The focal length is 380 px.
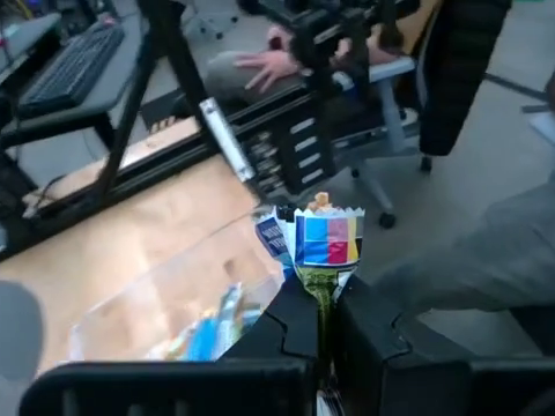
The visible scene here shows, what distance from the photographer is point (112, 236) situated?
0.631 meters

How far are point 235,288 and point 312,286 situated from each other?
1.297ft

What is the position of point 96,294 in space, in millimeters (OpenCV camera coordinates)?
(-264, 126, 545)

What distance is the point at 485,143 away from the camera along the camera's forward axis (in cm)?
172.8

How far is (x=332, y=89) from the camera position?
72.8cm

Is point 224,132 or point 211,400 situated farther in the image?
point 224,132

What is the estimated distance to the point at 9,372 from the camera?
0.480 metres

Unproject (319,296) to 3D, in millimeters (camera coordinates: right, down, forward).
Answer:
(10, 20, 85)

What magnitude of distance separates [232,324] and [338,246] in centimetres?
32.9

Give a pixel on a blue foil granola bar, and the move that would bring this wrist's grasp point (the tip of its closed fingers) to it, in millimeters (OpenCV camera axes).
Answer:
(323,240), offset (-1, -13, -22)

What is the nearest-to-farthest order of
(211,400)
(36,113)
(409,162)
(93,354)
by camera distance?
(211,400) < (93,354) < (36,113) < (409,162)

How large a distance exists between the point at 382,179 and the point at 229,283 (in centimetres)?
134.6

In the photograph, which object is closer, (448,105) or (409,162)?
(448,105)

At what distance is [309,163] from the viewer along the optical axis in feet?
2.477

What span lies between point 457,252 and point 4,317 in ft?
2.525

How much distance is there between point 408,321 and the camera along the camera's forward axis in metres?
0.071

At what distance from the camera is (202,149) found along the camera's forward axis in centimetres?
73.6

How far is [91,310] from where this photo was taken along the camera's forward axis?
525 millimetres
